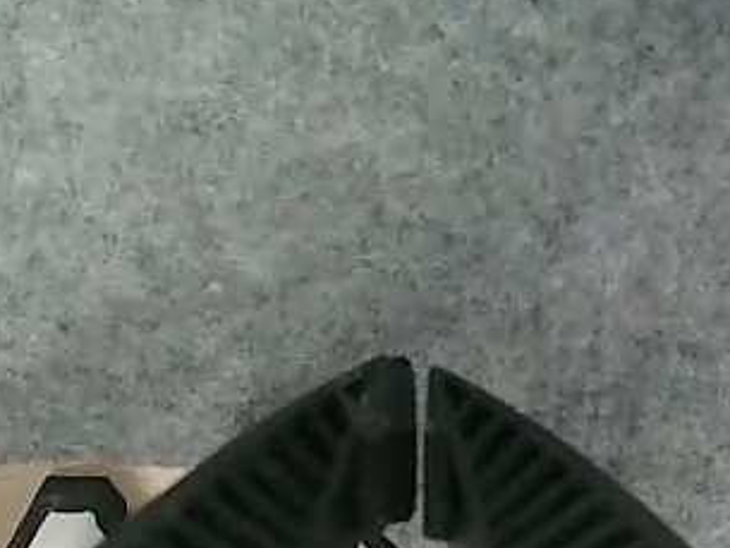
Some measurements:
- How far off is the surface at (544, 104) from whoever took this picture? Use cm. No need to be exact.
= 21
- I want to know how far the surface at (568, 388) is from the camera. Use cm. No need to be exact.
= 23
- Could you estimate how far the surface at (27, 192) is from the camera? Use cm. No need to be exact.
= 22
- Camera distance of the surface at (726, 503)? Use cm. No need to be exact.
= 24
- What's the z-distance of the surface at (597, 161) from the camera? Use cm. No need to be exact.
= 21
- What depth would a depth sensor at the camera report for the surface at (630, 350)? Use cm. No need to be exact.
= 23
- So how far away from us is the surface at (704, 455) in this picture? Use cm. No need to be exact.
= 23
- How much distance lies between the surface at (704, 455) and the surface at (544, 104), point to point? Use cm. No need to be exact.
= 9
